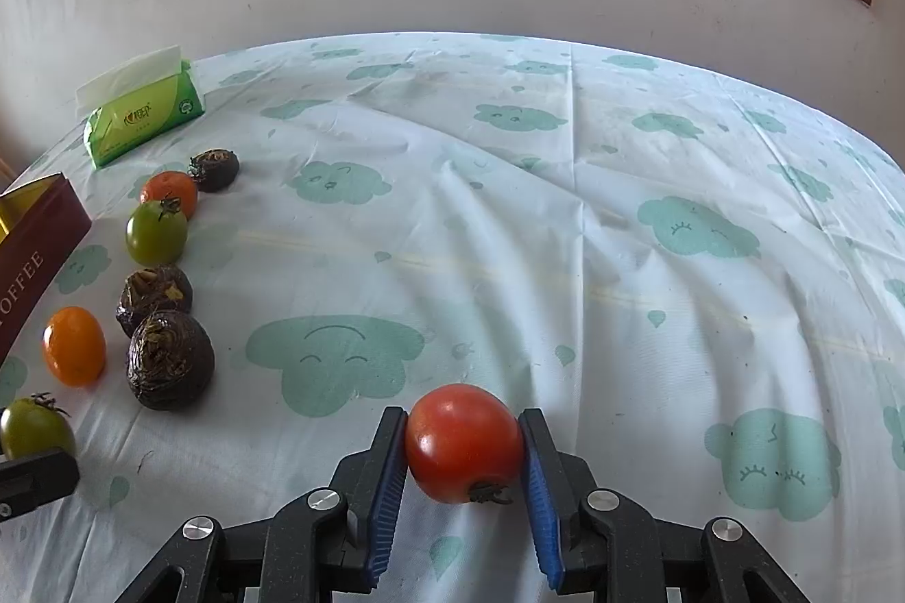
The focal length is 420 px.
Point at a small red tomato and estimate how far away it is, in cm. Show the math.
Pixel: (464, 445)
Edge pixels: (405, 446), (521, 440)
Size in pixels = √((521 − 405)² + (446 − 440)²) = 116 px
Real size ≈ 3.0 cm
Distance from the camera = focal length × real size ÷ size in pixels = 420 × 3.0 ÷ 116 = 10.9 cm
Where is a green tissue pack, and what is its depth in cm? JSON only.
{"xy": [148, 95], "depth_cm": 28.7}
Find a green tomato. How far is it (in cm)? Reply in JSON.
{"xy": [159, 225], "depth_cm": 16.8}
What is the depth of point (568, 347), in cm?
14.8
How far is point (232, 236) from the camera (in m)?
0.200
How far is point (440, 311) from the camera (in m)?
0.161
